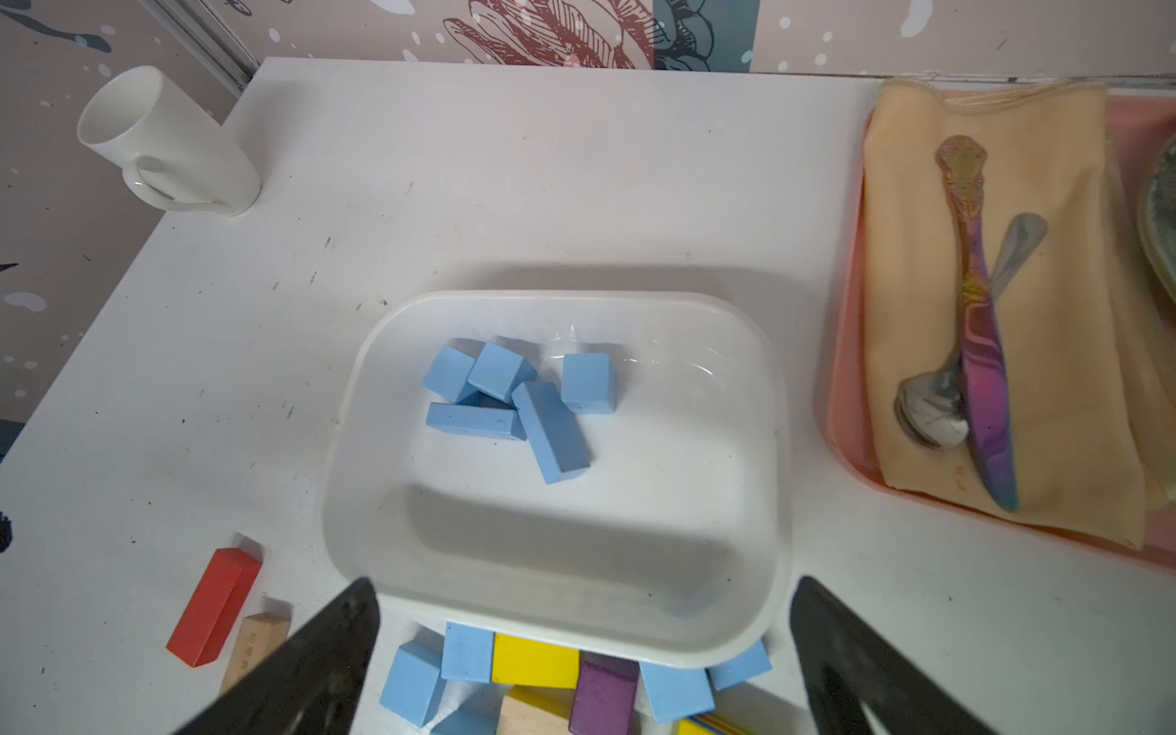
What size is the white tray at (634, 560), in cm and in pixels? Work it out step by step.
Physical span ~ 24.5 cm
Edge pixels: (341, 415), (788, 499)
Apparent span = sqrt((788 - 341)**2 + (499 - 415)**2) = 455 px
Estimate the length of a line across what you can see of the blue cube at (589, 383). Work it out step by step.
Physical span ~ 3.3 cm
Edge pixels: (562, 383), (615, 383)
Apparent span = 615 - 562 = 53 px
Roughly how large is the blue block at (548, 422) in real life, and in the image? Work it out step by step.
Physical span ~ 6.1 cm
Edge pixels: (533, 382), (570, 477)
Apparent span = sqrt((570 - 533)**2 + (477 - 382)**2) = 102 px
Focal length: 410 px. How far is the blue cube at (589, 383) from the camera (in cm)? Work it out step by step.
Distance = focal length * physical span / apparent span = 410 * 3.3 / 53 = 25.5 cm
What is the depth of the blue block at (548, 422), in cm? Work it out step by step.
Distance = focal length * physical span / apparent span = 410 * 6.1 / 102 = 24.5 cm
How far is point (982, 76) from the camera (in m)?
0.32
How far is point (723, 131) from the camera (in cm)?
33.4
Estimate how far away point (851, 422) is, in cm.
24.5
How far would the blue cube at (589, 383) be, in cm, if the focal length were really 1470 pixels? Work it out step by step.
Distance = focal length * physical span / apparent span = 1470 * 3.3 / 53 = 91.5 cm
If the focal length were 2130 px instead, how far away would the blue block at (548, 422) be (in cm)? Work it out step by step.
Distance = focal length * physical span / apparent span = 2130 * 6.1 / 102 = 127.4 cm
